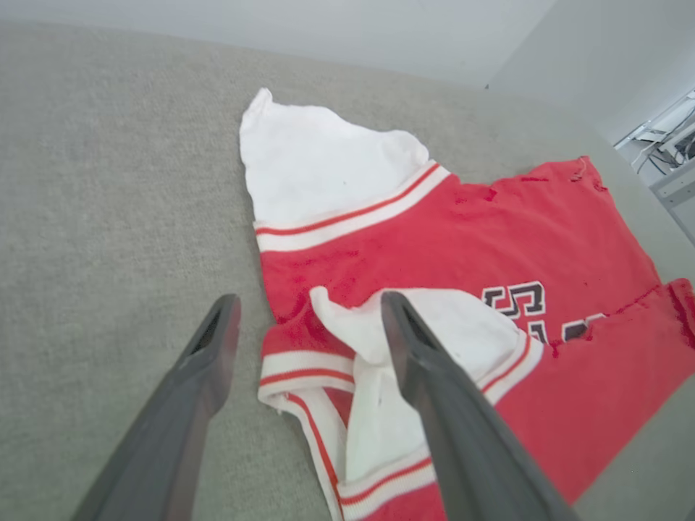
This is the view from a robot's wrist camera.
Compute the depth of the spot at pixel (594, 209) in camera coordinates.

The depth of the spot at pixel (594, 209) is 38.1 centimeters.

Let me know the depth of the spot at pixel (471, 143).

In this image, the depth of the spot at pixel (471, 143) is roughly 36.1 centimeters.

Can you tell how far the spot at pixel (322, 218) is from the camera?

The spot at pixel (322, 218) appears at a camera distance of 21.9 centimeters.

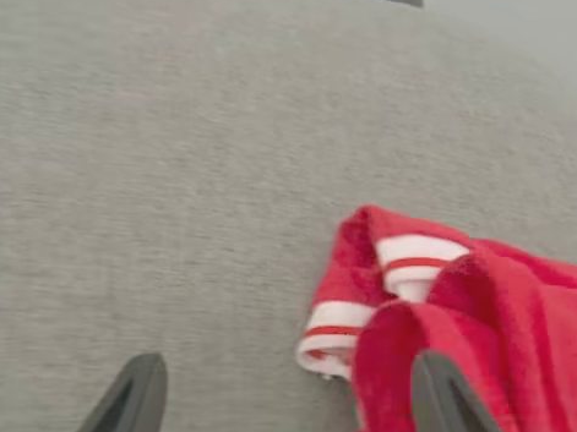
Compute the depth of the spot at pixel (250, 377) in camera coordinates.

The depth of the spot at pixel (250, 377) is 19.4 centimeters.

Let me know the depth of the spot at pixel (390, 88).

In this image, the depth of the spot at pixel (390, 88) is roughly 31.8 centimeters.

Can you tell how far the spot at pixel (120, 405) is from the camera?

The spot at pixel (120, 405) appears at a camera distance of 9.3 centimeters.

